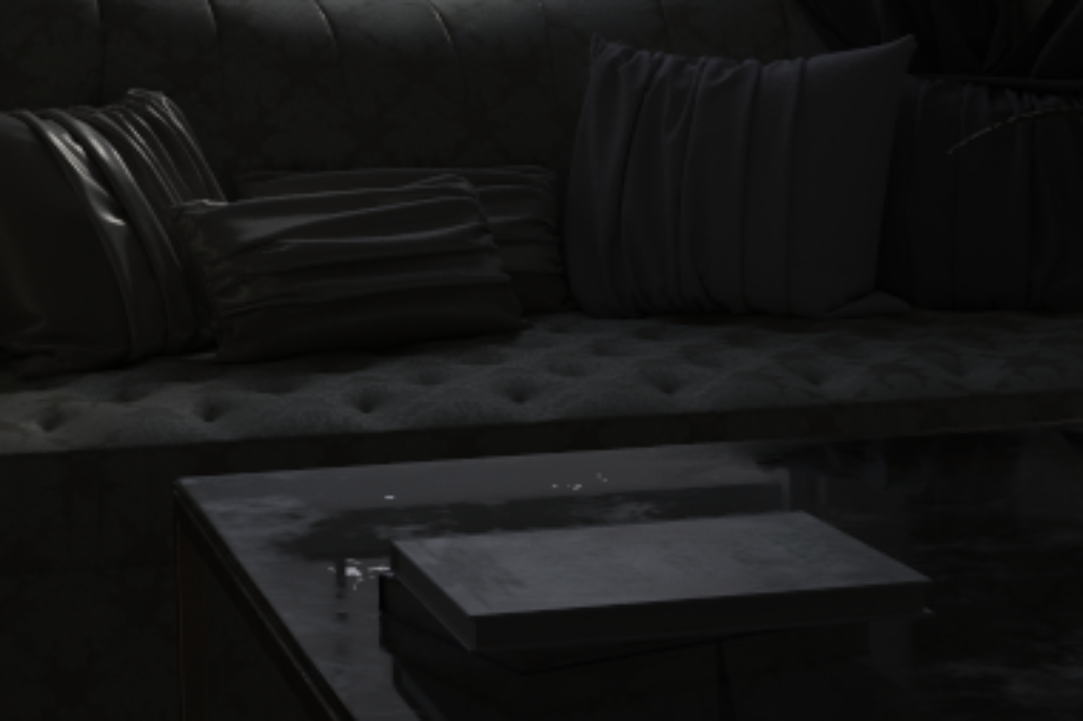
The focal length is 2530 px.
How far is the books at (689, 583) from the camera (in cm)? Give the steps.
Opposite edges: (414, 600), (913, 569)
Actual span ~ 33.6 cm
Apparent span = sqrt((913 - 414)**2 + (600 - 569)**2) = 500 px
Depth = focal length * actual span / apparent span = 2530 * 33.6 / 500 = 170.0 cm
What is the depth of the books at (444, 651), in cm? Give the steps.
Opposite edges: (378, 573), (745, 636)
Actual span ~ 25.9 cm
Apparent span = sqrt((745 - 378)**2 + (636 - 573)**2) = 372 px
Depth = focal length * actual span / apparent span = 2530 * 25.9 / 372 = 176.1 cm
